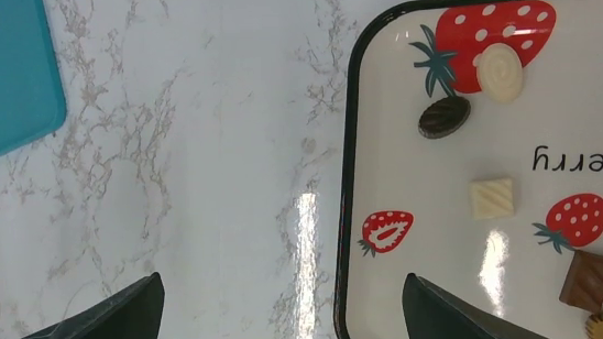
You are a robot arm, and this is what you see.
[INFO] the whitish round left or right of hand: right
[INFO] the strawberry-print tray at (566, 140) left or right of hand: right
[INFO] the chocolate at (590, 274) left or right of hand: right
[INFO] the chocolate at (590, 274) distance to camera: 26.2 cm
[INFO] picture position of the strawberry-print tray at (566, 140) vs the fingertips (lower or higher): higher
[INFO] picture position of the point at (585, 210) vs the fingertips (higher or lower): higher
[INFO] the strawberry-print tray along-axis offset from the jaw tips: 13.8 cm
